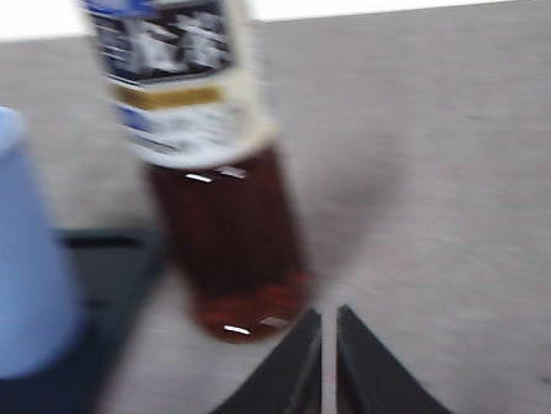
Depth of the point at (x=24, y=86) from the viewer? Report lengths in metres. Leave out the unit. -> 0.597
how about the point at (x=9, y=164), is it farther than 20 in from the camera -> no
